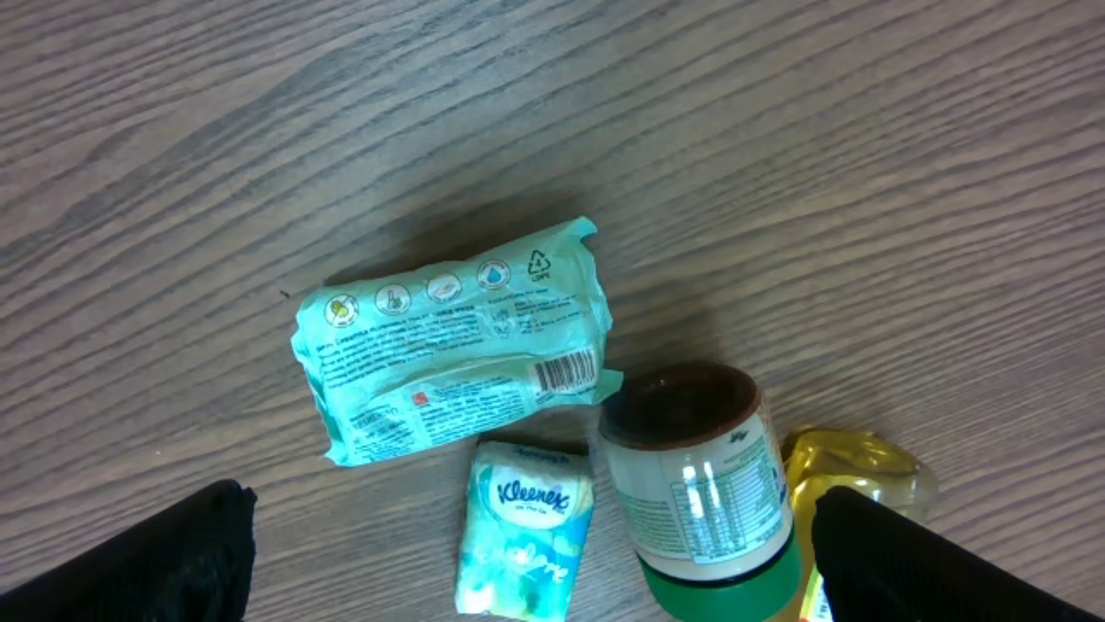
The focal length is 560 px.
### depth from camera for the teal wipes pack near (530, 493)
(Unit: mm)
approx. 231 millimeters

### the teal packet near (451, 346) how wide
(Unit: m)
approx. 0.070 meters

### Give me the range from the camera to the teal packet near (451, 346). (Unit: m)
approx. 0.216 meters

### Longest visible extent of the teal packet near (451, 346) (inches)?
approx. 4.7 inches

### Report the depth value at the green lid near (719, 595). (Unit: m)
approx. 0.207 meters

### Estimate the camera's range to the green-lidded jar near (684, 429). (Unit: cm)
approx. 20.1 centimeters

